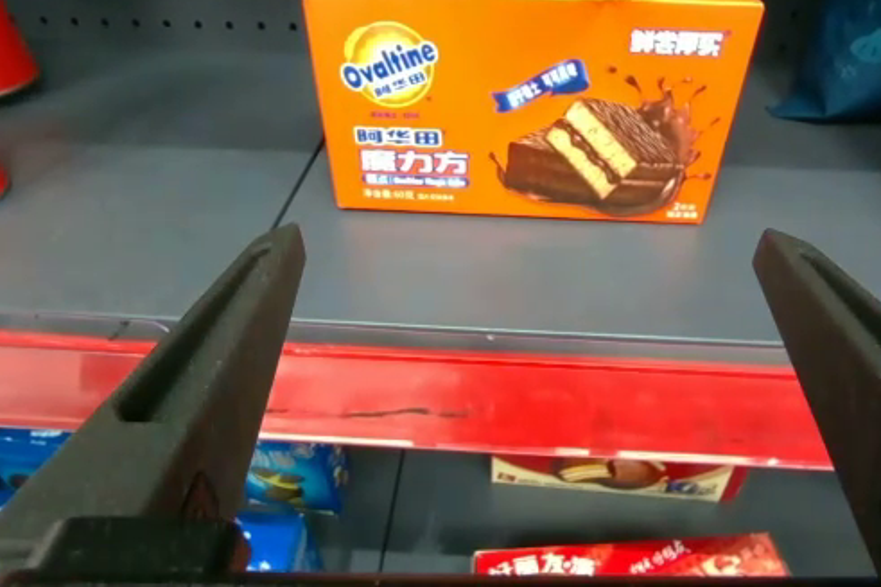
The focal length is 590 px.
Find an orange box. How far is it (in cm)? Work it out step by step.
Position in the image: (528, 92)
Edge pixels: (319, 87), (737, 100)
Apparent span = sqrt((737 - 319)**2 + (100 - 87)**2) = 418 px
Real span ~ 16.5 cm
Depth = focal length * real span / apparent span = 590 * 16.5 / 418 = 23.3 cm
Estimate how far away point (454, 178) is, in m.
0.256
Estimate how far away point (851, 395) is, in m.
0.090
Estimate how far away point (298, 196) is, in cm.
28.5
